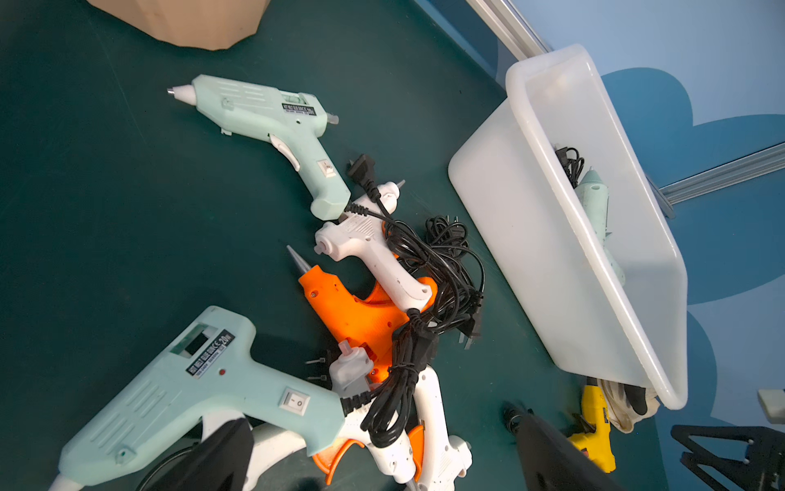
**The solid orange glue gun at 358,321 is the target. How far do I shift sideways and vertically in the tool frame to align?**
left by 0.022 m, down by 0.045 m

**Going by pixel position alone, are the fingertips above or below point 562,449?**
above

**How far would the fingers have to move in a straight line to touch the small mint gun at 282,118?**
0.211 m

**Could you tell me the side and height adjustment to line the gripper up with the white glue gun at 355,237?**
left by 0.026 m, up by 0.005 m

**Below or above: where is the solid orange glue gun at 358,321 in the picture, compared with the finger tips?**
above

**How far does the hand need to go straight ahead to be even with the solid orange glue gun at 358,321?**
0.109 m

